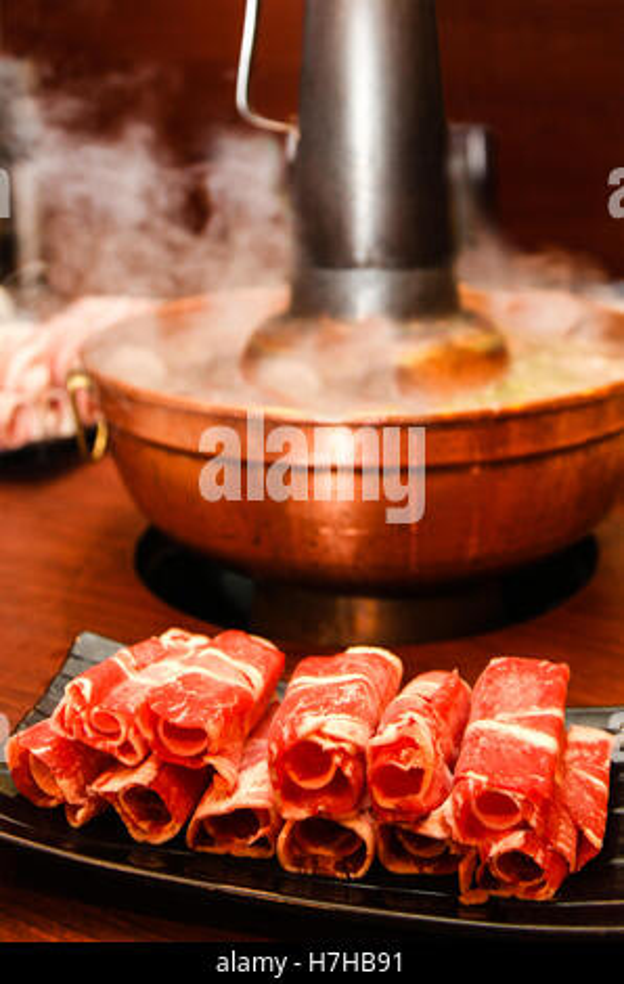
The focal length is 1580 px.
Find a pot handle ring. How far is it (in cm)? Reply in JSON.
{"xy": [80, 430], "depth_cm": 85.4}
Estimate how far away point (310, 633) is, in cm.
75.5
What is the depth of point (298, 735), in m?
0.588
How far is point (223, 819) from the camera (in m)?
0.606
